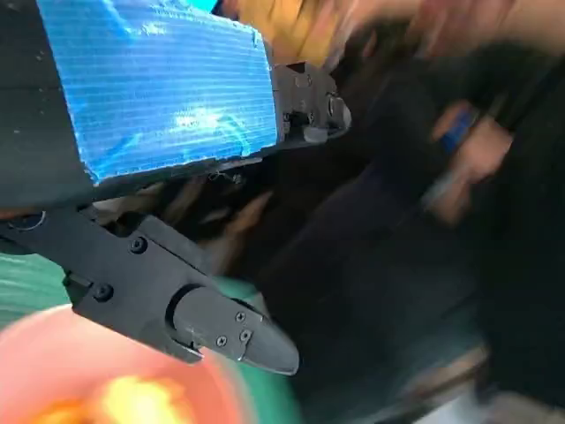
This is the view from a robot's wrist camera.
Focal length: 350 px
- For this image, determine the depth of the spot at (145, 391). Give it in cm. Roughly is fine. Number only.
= 31
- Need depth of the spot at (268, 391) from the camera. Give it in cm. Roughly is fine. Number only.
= 45
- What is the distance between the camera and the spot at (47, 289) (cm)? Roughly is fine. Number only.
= 36
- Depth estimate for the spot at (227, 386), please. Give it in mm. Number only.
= 304
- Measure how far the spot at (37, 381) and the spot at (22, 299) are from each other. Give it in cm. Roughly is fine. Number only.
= 11
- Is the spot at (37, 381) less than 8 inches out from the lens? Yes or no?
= No
